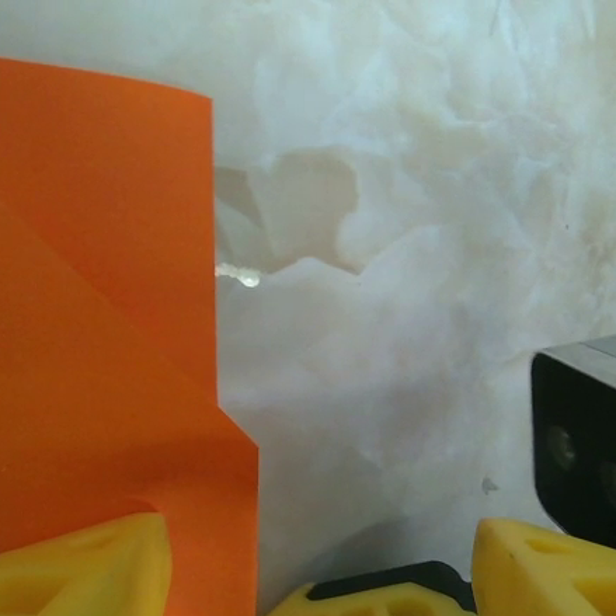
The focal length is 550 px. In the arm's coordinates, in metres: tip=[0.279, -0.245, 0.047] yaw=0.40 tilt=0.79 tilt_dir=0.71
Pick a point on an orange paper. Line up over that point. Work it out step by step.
Orange paper: at (48, 396)
Where the gripper would land: (269, 510)
Error right in the image ≈ -0.035 m
Error up in the image ≈ 0.029 m
Image right, in the arm's axes = (cos(yaw), sin(yaw)) = (cos(0.40), sin(0.40)) = (0.921, 0.389)
Image up, in the arm's axes = (-sin(yaw), cos(yaw)) = (-0.389, 0.921)
Move = error right × image right + error up × image up = -0.035 × (0.921, 0.389) + 0.029 × (-0.389, 0.921) = (-0.044, 0.013) m
Target = tip + move = (0.279, -0.245) + (-0.044, 0.013) = (0.235, -0.232) m
Length of the move = √((-0.044)² + 0.013²) = 0.046 m
Lined up before moving (within 0.02 m)? 0.046 ≥ 0.02, so no
